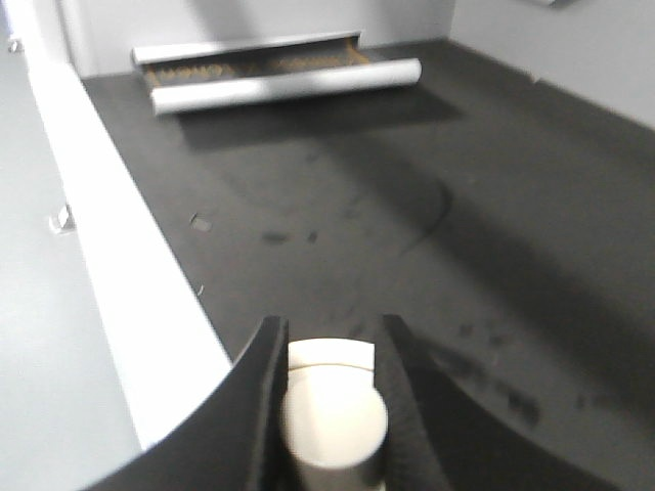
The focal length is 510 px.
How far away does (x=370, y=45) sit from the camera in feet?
3.386

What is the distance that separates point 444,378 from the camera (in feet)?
0.288

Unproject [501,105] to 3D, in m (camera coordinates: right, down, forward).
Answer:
(0.279, -0.198, 0.813)

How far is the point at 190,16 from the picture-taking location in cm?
82.9

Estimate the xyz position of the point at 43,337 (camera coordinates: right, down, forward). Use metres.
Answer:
(-0.827, 0.314, 1.479)

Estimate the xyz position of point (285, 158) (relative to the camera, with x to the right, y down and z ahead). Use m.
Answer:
(-0.053, -0.088, 0.623)

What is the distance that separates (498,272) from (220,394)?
16.99 inches

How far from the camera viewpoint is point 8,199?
2.019 metres

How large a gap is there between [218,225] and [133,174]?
0.140 metres

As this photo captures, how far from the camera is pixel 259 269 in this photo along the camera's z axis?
45.5 centimetres

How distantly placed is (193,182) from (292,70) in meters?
0.393

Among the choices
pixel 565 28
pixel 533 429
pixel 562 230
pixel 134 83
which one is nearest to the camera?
pixel 533 429

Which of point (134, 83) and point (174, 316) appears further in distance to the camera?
point (134, 83)

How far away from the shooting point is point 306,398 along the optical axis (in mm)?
110

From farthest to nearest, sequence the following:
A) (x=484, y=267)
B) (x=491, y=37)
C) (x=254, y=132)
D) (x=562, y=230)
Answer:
(x=491, y=37), (x=254, y=132), (x=562, y=230), (x=484, y=267)

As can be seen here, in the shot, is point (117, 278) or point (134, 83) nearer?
point (117, 278)

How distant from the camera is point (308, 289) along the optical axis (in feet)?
1.437

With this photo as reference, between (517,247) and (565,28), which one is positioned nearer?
(517,247)

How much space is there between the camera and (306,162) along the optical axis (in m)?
0.620

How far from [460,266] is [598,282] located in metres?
0.129

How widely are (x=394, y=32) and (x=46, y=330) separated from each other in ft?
4.195

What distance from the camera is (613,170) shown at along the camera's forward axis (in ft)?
2.165

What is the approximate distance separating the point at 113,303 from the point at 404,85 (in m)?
0.621
